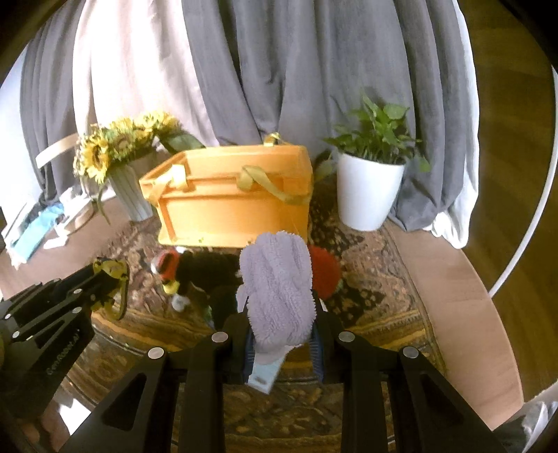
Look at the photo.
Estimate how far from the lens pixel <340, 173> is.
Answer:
Estimated at 39.2 cm.
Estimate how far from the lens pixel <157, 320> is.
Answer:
Estimated at 25.8 cm.
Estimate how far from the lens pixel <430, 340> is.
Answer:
Estimated at 22.5 cm.
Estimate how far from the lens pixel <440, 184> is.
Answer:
Estimated at 34.5 cm.
